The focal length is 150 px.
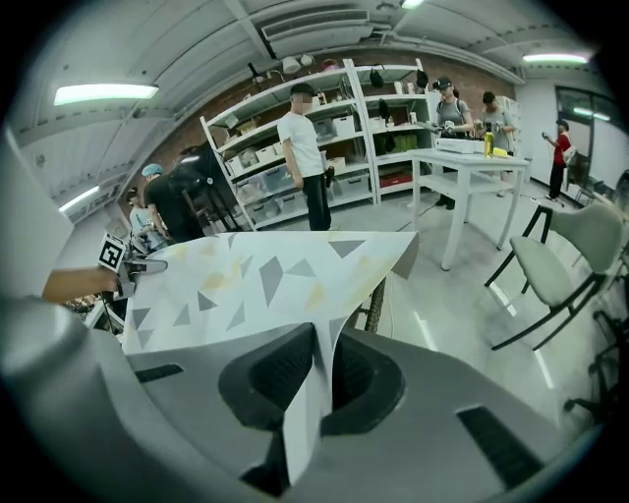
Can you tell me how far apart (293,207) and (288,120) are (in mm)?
1272

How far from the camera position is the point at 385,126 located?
1.51 metres

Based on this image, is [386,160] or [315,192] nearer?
[315,192]

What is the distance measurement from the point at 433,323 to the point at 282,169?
2.11 meters

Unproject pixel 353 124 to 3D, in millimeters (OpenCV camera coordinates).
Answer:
(486, -1597, 1473)

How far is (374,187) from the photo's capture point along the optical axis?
193.3 centimetres

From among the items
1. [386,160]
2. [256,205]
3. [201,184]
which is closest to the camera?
[201,184]

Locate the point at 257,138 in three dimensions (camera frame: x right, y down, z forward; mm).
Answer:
(-834, -1686, 1782)

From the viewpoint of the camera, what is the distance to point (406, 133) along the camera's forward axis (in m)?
1.70

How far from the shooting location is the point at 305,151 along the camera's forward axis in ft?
3.78

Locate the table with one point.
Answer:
(452, 211)

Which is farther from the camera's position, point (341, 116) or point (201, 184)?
point (341, 116)

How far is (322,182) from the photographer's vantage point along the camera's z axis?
1.38 m

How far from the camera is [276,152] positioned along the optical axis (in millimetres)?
1707

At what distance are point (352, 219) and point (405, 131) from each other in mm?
1696

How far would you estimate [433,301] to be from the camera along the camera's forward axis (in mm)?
771

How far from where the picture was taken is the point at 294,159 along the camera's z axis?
1.16 metres

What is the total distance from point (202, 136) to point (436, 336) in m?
3.96
